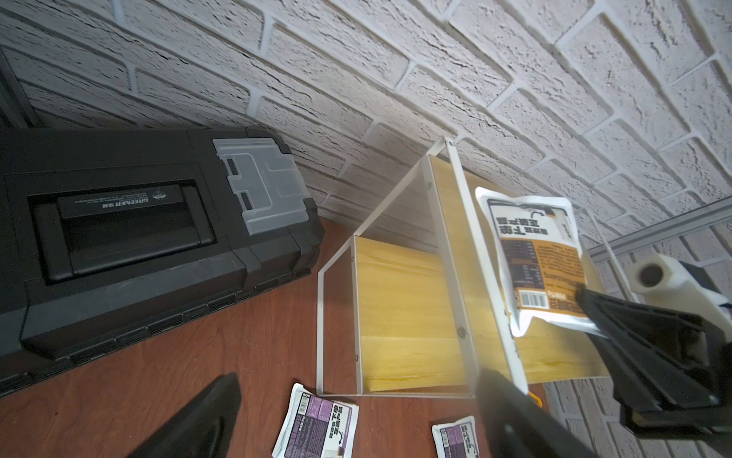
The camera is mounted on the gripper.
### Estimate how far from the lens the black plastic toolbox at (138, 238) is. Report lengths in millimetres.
248

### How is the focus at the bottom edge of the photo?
Blurry on the nearby dark shapes

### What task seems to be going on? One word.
Shelving

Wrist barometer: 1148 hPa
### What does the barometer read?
The wrist barometer reads 1148 hPa.

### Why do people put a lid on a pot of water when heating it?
A lid keeps the heat in, so the water boils sooner.

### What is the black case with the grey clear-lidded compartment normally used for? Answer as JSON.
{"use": "storing and carrying tools"}

